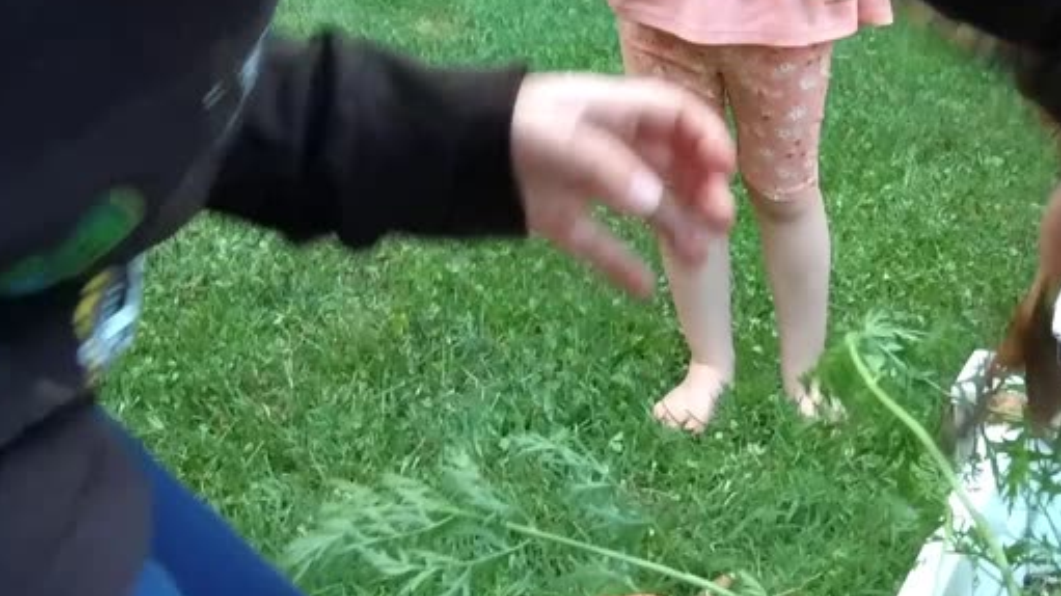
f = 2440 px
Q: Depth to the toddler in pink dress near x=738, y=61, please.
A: 91.4 in.
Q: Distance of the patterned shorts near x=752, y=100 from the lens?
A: 91.9 in.
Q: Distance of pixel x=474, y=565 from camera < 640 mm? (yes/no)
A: No.
